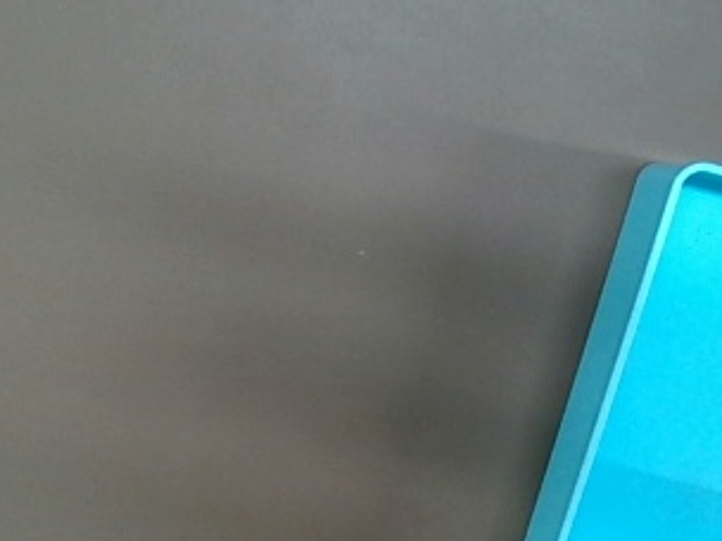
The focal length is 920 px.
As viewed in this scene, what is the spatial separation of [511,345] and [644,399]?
0.300 feet

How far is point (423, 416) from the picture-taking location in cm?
58.6

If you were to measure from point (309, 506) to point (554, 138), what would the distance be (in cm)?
28.3

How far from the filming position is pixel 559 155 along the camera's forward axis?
1.795 ft

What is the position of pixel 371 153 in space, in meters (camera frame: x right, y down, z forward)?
(0.006, -0.070, 0.552)

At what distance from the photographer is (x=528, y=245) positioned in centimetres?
56.0

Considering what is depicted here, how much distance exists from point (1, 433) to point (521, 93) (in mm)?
397

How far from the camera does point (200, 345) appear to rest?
58.3 cm

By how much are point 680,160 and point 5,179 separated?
0.407 metres

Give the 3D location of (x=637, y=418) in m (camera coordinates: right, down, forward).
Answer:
(0.175, 0.094, 0.578)

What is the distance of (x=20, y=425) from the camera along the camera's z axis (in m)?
0.600

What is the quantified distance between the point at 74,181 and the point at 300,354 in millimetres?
175

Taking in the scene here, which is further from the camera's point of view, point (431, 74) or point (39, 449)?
point (39, 449)

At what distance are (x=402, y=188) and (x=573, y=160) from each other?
0.103m

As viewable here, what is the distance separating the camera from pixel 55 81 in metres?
0.551

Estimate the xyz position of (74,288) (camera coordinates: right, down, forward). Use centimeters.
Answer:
(-18.0, 1.1, 57.8)

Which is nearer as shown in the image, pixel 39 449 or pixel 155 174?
pixel 155 174

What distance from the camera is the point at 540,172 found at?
550 millimetres

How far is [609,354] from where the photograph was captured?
1.602ft

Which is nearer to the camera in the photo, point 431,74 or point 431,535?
point 431,74

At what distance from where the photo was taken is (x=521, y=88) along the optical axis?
21.26 inches
